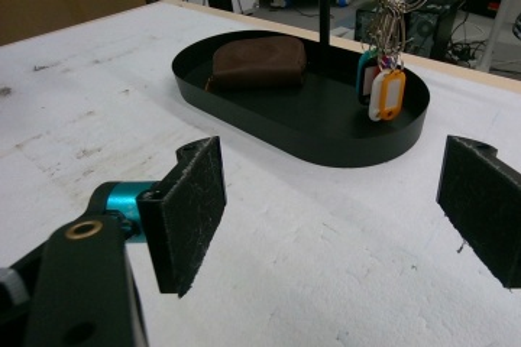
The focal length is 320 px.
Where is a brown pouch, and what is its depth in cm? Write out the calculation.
Pixel: (256, 62)
Opposite edges: (213, 65), (306, 60)
Apparent size = sqrt((306 - 213)^2 + (65 - 60)^2) = 93 px
True size ≈ 10.5 cm
Distance from the camera = focal length * true size / apparent size = 320 * 10.5 / 93 = 36.1 cm
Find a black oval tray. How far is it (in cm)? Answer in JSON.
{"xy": [310, 119], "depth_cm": 31.3}
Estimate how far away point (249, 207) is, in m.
0.23
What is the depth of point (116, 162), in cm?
27.7
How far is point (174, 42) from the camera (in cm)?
48.2
